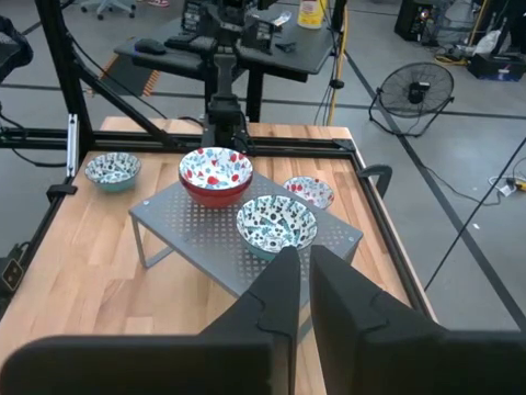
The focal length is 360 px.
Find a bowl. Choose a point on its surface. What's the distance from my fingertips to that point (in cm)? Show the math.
Where the fingertips would meet: pixel (307, 260), depth ~ 10.9 cm
Bowl: pixel (276, 221), depth ~ 56.7 cm
Forward = object depth - fingertip depth = 56.7 - 10.9 = 45.8 cm
Right of the fingertips ~ -0.5 cm
Down from the fingertips ~ 1.5 cm
Total distance = sqrt(forward**2 + right**2 + down**2) = sqrt(45.8**2 + (-0.5)**2 + 1.5**2) = 45.8 cm
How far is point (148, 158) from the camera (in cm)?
93.8
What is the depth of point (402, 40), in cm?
482.1
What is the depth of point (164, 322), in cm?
60.3
